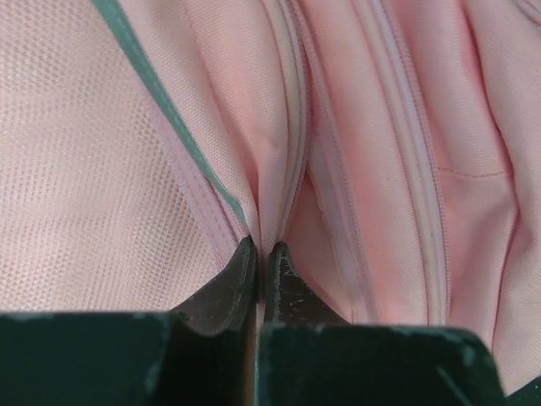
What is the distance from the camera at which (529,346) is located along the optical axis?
7.08 inches

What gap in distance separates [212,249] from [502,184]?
13.3 centimetres

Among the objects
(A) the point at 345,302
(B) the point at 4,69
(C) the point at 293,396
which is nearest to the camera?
(C) the point at 293,396

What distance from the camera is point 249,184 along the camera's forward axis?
13.8 cm

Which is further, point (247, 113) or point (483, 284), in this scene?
point (483, 284)

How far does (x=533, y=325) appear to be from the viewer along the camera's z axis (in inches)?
6.98

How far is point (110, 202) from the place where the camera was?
5.46 inches

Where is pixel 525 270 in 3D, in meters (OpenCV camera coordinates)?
(0.120, 0.032, 0.172)

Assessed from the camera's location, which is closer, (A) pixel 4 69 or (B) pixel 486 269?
(A) pixel 4 69

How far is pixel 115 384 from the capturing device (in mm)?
31

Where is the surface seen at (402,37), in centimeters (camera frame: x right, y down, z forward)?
(5.0, -6.3, 14.0)

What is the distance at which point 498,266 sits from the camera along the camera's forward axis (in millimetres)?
175

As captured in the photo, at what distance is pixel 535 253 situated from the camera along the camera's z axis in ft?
0.557

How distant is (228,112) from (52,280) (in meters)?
0.089

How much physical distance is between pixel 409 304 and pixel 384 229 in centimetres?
3.7

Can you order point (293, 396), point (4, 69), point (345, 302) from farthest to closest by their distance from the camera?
point (345, 302), point (4, 69), point (293, 396)

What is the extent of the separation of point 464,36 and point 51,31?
0.150 meters

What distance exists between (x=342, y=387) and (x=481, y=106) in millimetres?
160

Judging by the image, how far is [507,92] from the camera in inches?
5.98

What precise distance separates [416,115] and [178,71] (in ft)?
0.298

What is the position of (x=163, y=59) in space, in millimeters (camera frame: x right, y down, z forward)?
(-36, -48, 128)

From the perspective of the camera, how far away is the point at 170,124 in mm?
135

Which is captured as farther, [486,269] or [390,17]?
[486,269]
